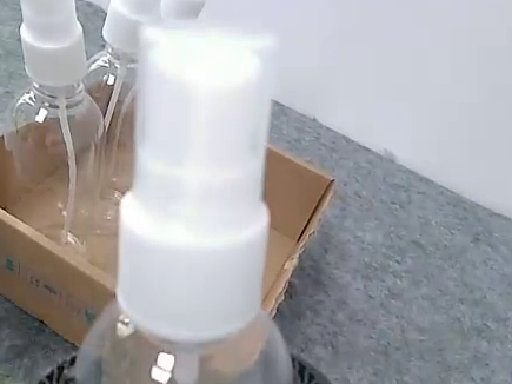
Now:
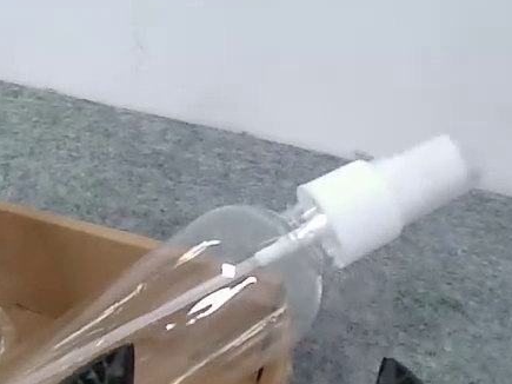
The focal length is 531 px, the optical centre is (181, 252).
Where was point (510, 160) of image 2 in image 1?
[483, 180]
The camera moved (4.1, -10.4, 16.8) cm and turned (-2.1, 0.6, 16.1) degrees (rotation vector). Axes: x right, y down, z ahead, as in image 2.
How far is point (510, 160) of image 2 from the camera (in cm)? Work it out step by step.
Same point in image 1: (483, 180)
Lens distortion: small
Corrected for the turn = (483, 180) rotated by (2.1, -0.6, -16.1) degrees = (444, 80)
Parallax in y = 80 - 160 = -80 px
Pixels from centre = 80 - 252 = -172 px
Depth = (focal length * move down - pixels from centre * move ahead) / parallax = (531 * (-10.4) - (-172) * 16.8) / (-80) = (-5522.4 - (-2889.6)) / (-80) = -2632.8 / (-80) = 32.9 cm
